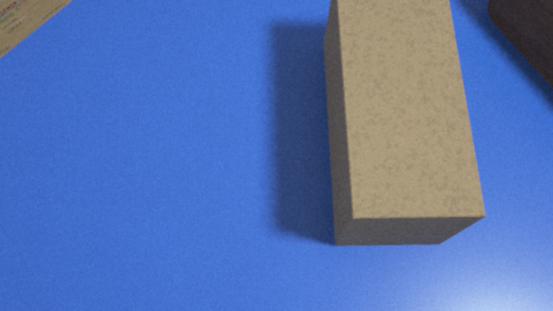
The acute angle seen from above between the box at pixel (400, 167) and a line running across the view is 89°.
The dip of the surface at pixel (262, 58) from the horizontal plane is 0°.
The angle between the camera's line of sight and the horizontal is 69°.
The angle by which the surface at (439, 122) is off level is 0°.
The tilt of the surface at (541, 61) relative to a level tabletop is 90°.
